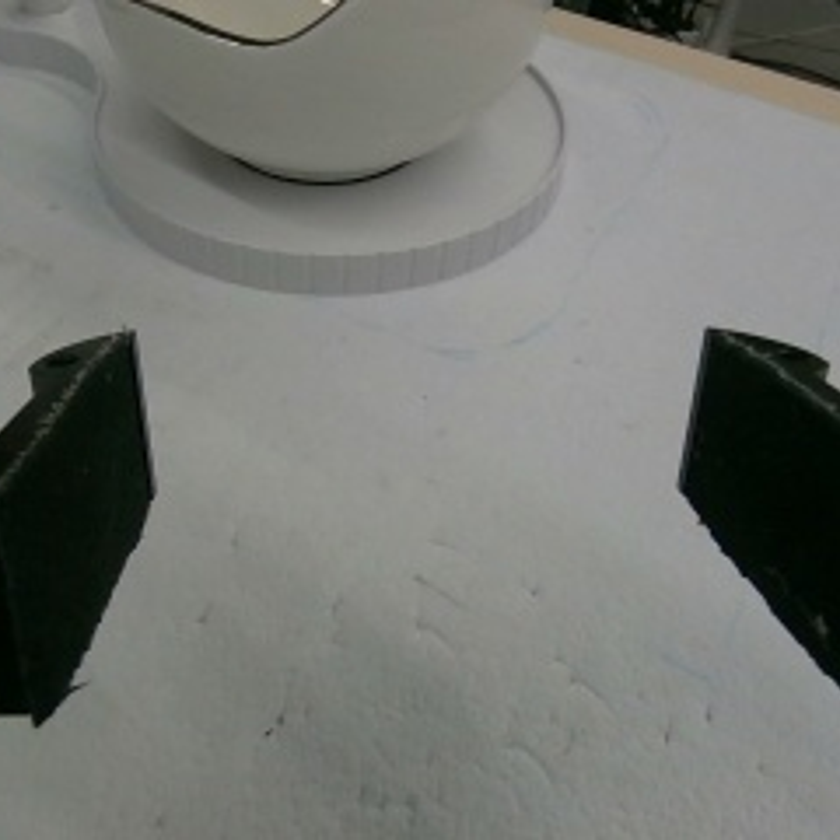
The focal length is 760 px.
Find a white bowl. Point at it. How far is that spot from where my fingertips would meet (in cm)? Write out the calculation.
Where the fingertips would meet: pixel (416, 463), depth: about 11.2 cm
White bowl: pixel (327, 89), depth: about 19.0 cm
Forward = object depth - fingertip depth = 19.0 - 11.2 = 7.8 cm
Right of the fingertips: about -1.6 cm
Down from the fingertips: about -8.9 cm
Total distance = sqrt(forward^2 + right^2 + down^2) = sqrt(7.8^2 + (-1.6)^2 + (-8.9)^2) = 11.9 cm
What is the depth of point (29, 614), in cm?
7.6
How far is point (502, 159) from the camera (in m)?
0.255
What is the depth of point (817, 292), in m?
0.237
